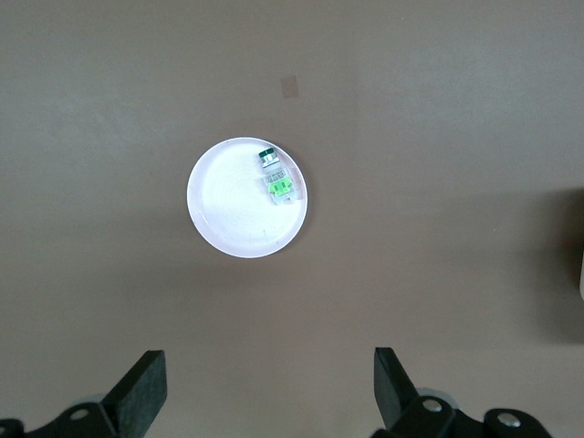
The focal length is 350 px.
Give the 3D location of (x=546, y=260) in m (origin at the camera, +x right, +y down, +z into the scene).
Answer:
(0.392, 0.059, 0.546)

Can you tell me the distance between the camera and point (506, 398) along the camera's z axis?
1.968ft

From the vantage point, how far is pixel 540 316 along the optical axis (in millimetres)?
566

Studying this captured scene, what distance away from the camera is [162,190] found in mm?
563

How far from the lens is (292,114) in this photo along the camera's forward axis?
525 millimetres

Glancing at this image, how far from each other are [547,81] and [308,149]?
1.145ft

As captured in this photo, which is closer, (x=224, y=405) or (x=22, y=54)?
(x=22, y=54)

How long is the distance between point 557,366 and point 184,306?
2.074ft

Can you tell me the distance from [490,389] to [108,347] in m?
0.67

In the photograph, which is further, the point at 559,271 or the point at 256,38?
the point at 559,271

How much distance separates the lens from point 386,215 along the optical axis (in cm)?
54.8

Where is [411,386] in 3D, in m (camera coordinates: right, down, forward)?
(0.039, 0.055, 0.117)

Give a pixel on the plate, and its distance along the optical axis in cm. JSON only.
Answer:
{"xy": [229, 215], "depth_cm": 56.2}

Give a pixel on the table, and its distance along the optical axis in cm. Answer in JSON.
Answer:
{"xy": [270, 366], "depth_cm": 61.6}

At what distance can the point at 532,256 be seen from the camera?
547mm

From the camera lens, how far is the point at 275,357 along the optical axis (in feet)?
2.01

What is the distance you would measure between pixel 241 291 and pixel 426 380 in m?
0.35

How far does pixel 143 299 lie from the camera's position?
0.60m

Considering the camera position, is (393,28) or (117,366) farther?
(117,366)
